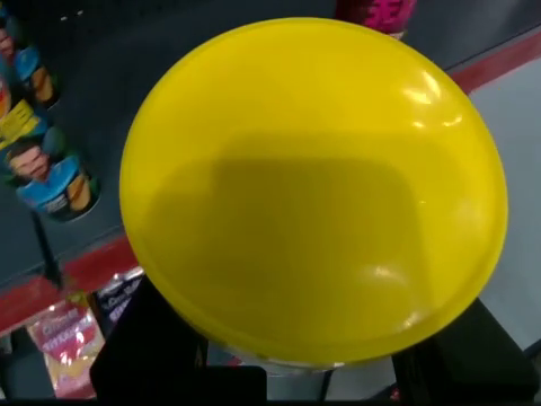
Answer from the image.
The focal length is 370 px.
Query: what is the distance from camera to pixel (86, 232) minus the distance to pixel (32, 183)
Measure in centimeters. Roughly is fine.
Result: approximately 5cm
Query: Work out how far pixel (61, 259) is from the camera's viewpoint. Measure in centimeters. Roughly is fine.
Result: approximately 34cm
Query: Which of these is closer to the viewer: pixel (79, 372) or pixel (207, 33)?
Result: pixel (207, 33)
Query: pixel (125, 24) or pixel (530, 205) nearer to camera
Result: pixel (125, 24)
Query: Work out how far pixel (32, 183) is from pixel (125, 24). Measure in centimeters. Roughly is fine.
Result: approximately 31cm
